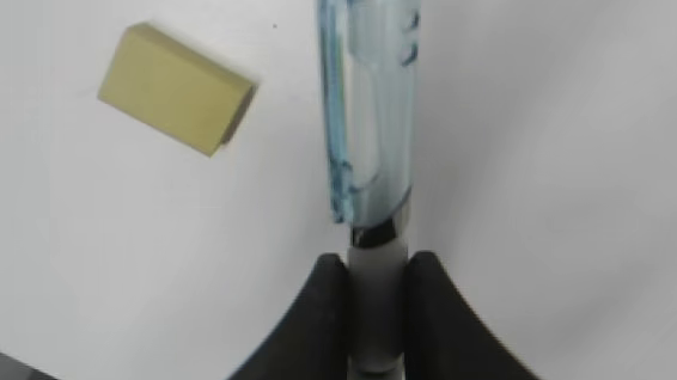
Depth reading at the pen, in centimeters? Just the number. 8.5
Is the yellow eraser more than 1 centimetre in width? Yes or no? yes
